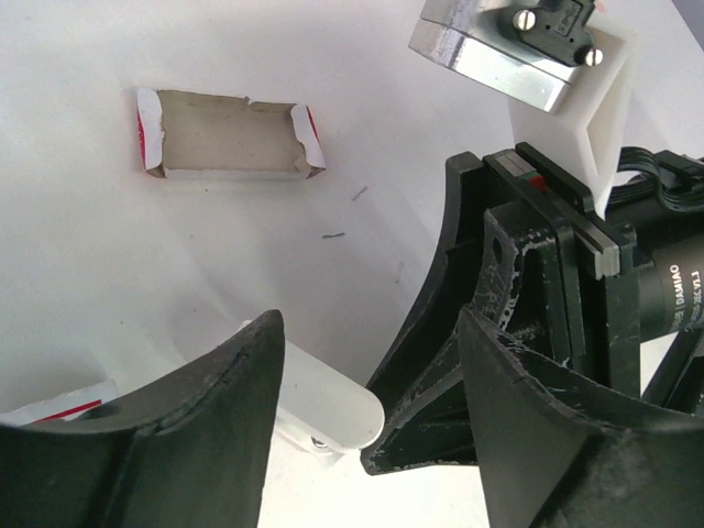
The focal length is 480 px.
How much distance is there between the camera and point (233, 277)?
209mm

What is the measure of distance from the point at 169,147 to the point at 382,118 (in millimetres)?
120

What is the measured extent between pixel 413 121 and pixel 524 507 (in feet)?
0.779

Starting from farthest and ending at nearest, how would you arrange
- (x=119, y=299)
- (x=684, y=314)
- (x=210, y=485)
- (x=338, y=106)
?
(x=338, y=106)
(x=119, y=299)
(x=684, y=314)
(x=210, y=485)

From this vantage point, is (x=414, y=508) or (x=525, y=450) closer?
(x=525, y=450)

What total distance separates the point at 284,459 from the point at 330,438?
0.135ft

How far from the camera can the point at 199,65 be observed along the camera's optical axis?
231 millimetres

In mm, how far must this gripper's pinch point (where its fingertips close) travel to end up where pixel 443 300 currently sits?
43

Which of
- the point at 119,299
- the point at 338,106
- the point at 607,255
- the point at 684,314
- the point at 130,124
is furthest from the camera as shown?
the point at 338,106

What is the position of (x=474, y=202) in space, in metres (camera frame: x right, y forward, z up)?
(0.044, 0.168, 0.022)

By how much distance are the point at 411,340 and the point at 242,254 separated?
0.275 ft

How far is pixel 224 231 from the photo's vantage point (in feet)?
0.698

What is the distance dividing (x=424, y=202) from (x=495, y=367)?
0.175 metres

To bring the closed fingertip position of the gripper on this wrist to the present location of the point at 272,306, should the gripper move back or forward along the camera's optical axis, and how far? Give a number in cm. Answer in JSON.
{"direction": "forward", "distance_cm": 6.3}

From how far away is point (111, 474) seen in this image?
0.174 feet

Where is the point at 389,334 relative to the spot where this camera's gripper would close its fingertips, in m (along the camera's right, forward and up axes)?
(0.012, 0.085, -0.017)

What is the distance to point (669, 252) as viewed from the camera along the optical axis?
0.453 ft

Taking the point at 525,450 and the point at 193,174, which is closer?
the point at 525,450

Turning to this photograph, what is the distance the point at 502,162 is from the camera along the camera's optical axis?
0.495 feet

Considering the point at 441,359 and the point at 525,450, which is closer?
the point at 525,450

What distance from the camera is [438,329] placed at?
186 mm

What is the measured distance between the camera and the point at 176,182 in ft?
0.688

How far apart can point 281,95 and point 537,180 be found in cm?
15.5

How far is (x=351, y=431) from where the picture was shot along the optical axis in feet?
0.547

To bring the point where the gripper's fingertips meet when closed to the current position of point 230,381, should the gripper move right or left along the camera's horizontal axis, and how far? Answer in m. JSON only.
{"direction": "left", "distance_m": 0.030}

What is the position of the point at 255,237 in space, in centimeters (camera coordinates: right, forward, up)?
(-4.3, 21.9, 1.2)

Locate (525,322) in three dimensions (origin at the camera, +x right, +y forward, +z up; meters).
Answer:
(0.051, 0.137, -0.017)
